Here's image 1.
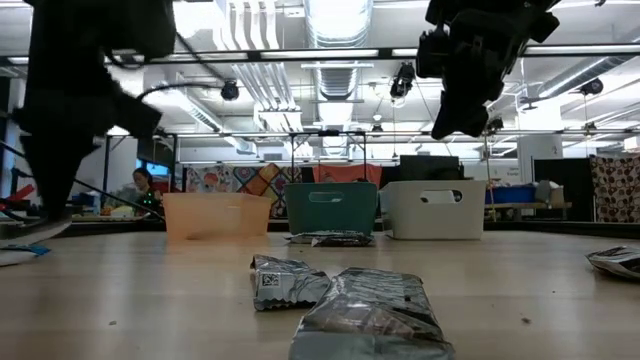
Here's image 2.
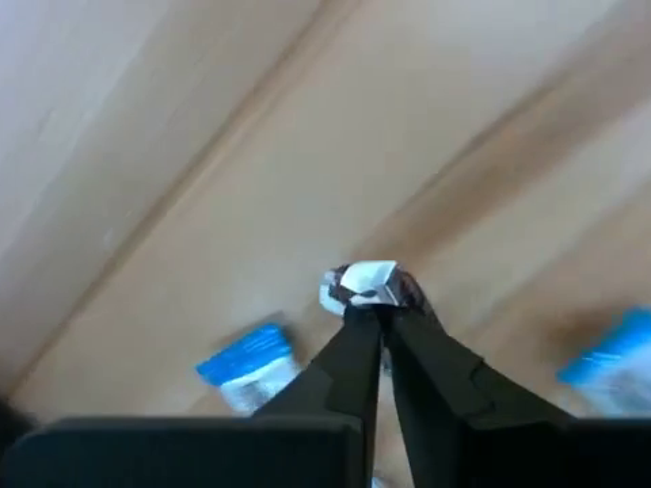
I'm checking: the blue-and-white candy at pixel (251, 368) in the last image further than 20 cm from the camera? No
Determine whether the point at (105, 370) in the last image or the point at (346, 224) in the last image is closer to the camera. It looks like the point at (346, 224) in the last image is nearer.
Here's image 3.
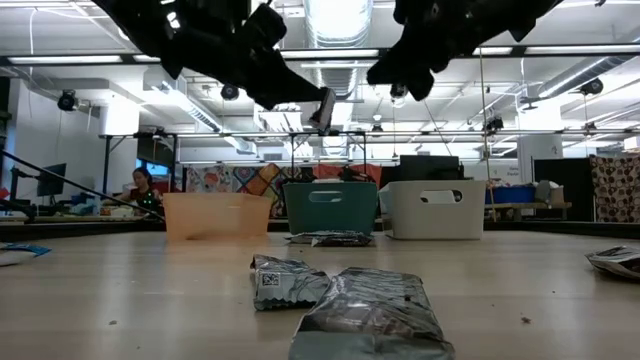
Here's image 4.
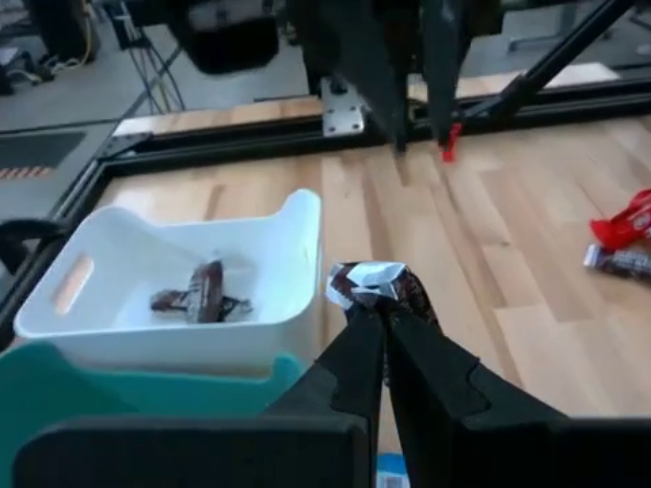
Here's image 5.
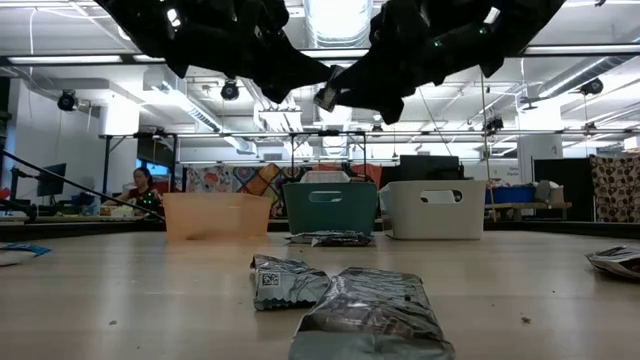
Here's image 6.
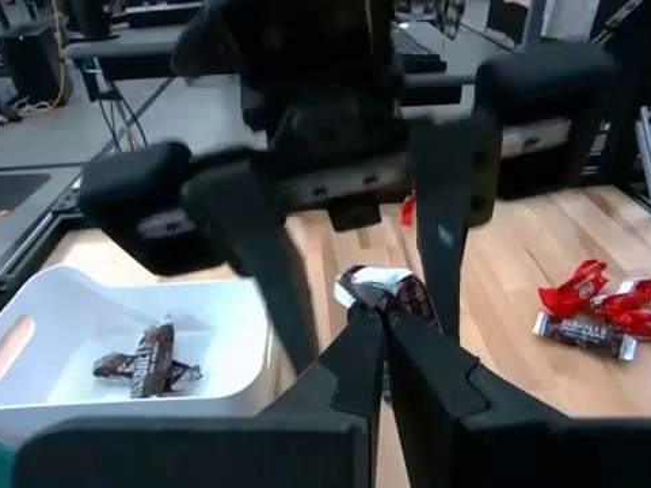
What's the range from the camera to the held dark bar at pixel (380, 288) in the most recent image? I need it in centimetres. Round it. It's about 11 cm away.
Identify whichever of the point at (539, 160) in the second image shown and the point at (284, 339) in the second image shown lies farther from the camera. The point at (284, 339) in the second image shown is farther.
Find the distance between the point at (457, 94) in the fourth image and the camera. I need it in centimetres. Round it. Approximately 61 cm.
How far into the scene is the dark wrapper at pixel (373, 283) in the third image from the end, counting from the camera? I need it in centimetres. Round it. The depth is 11 cm.
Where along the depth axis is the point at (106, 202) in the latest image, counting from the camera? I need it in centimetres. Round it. Looks like 16 cm.
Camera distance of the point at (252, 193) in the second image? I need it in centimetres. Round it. 14 cm from the camera.
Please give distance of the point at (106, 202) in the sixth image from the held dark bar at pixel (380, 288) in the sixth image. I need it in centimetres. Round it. The distance is about 10 cm.
